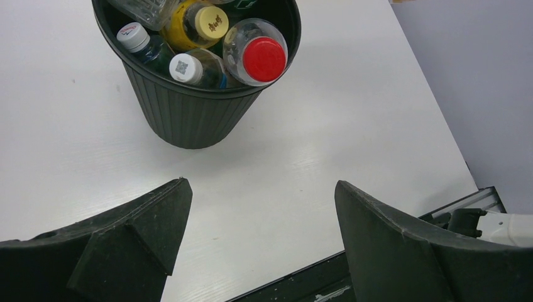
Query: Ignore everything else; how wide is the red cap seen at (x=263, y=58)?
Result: 0.031m
